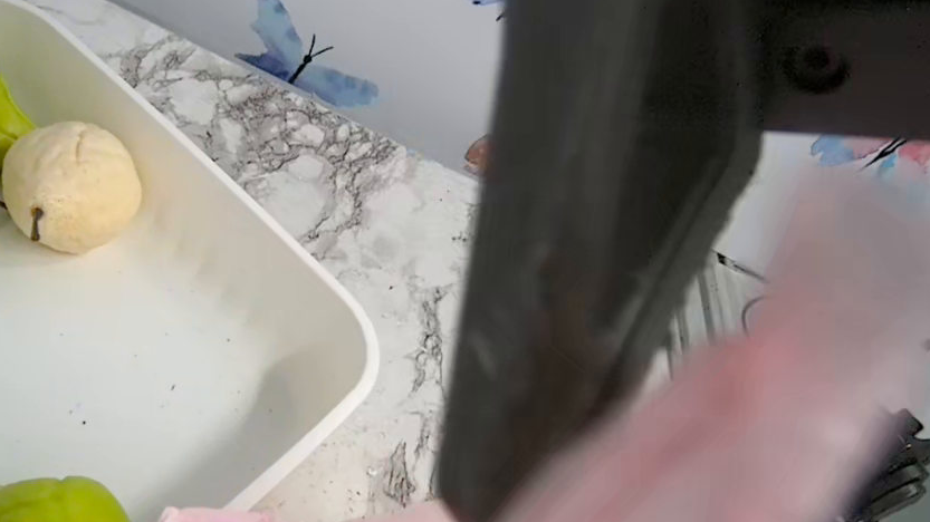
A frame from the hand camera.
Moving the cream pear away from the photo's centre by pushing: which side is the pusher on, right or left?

right

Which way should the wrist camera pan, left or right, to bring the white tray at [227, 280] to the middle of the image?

left

